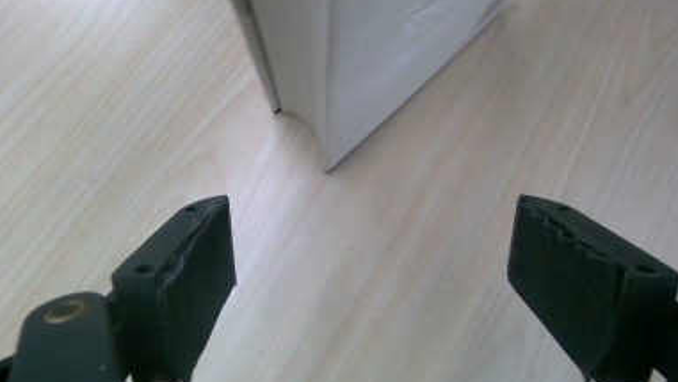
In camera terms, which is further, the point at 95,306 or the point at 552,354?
the point at 552,354

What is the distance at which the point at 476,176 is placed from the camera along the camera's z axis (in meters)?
0.206

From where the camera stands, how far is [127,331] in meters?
0.066

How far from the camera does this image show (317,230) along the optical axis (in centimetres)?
19.9

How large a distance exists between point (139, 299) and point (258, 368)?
0.440 ft

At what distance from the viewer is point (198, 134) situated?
0.212 meters

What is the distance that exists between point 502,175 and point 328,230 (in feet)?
0.319

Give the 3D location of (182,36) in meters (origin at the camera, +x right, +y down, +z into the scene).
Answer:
(-0.092, -0.091, 0.226)

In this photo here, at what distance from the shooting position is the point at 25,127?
210 millimetres

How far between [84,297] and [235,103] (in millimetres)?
166

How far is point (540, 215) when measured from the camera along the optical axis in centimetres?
7.6

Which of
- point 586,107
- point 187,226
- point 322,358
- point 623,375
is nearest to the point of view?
point 623,375

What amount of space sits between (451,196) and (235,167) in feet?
0.379

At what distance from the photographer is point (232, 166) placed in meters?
0.208

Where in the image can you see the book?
(374, 52)

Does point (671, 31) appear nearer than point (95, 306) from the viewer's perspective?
No

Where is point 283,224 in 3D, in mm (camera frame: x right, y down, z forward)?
(-29, 17, 200)

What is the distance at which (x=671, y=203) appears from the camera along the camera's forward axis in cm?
20.1
